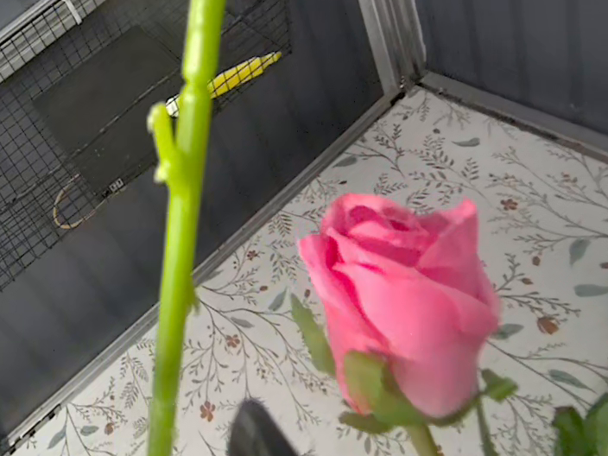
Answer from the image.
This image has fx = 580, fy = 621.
> Quick one: pixel (66,85) or pixel (77,333), which is farther out from the camera?
Ranking pixel (77,333) and pixel (66,85) by depth, the farther comes out as pixel (77,333).
> depth of pixel (320,425)
A rough figure will do.
The distance from the camera to pixel (320,425) is 63 cm.
> Range to pixel (50,157)? A rough figure will do.
Pixel (50,157) appears at a camera distance of 57 cm.
> What's the range from the camera to pixel (502,427)? A rough figure will do.
The distance from the camera to pixel (502,427) is 60 cm.
> Check whether the distance from the camera to pixel (530,327) exceeds 40 cm. (yes/no)
Yes.
> Does pixel (554,298) fall at a range of less than 100 cm from the camera? (yes/no)
Yes.
